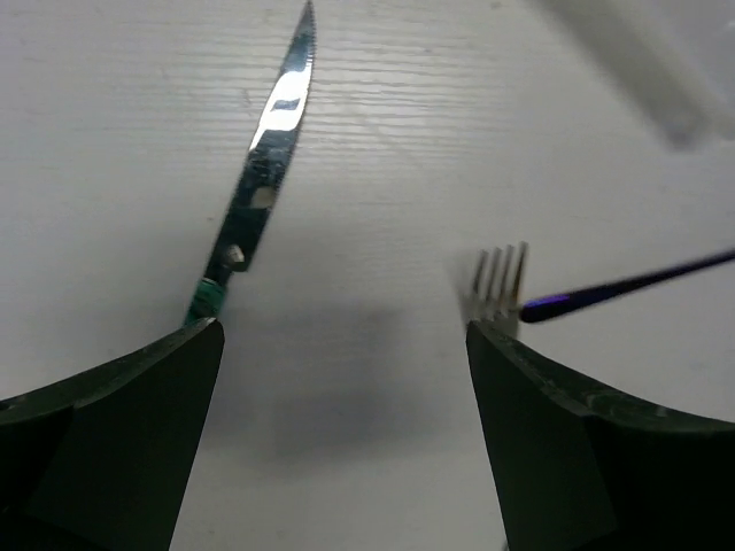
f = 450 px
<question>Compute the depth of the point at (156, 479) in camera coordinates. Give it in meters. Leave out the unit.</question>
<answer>0.105</answer>
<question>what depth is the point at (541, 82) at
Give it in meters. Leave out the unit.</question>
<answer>0.205</answer>
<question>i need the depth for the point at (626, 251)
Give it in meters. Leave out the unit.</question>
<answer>0.229</answer>
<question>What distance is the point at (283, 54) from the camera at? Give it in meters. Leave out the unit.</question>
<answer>0.186</answer>
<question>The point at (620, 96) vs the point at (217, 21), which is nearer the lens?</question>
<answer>point at (217, 21)</answer>
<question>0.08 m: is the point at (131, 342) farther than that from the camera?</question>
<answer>yes</answer>
